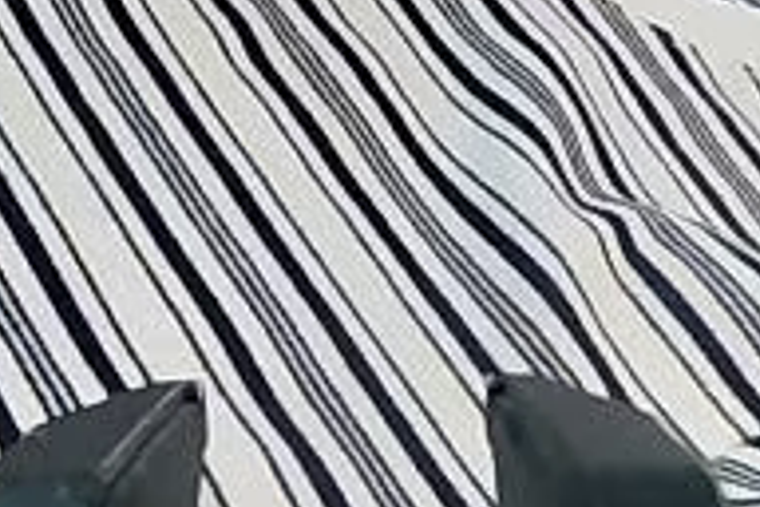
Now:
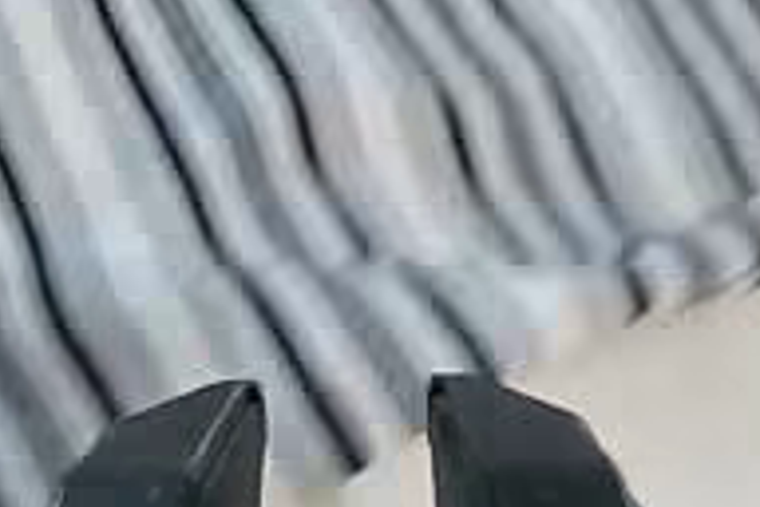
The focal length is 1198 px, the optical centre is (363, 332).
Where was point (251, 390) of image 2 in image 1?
on the gripper
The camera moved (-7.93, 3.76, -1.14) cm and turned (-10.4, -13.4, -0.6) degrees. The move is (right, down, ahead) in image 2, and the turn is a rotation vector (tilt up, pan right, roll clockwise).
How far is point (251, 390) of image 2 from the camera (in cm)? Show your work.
Same point in image 1: it moves with the camera, so can't triangulate
Estimated depth ≈ 9.6 cm
